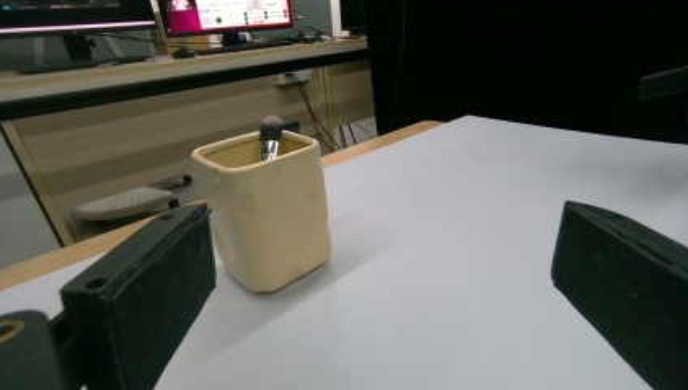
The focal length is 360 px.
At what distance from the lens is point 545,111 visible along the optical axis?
120.9 cm

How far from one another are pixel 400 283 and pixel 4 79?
1417mm

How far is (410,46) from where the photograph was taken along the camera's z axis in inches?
60.69

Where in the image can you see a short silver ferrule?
[269, 154]

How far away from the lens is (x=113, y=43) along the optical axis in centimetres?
178.7

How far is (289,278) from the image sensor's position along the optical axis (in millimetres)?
286

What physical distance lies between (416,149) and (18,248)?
133.3 centimetres

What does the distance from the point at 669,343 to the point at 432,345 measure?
180mm

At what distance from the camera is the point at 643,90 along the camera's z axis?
383 millimetres

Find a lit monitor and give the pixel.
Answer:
[225,12]

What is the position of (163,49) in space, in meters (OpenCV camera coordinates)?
(-0.887, -0.715, 1.730)

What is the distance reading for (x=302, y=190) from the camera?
0.26m

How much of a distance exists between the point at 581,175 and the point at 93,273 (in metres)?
0.50

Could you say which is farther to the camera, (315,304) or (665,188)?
(665,188)

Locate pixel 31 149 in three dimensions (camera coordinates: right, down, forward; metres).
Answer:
(-0.988, -0.144, 1.112)

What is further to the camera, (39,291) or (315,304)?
(39,291)

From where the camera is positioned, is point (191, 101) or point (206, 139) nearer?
point (191, 101)

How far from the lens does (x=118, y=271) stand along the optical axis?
0.06 m

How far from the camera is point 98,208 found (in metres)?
1.70
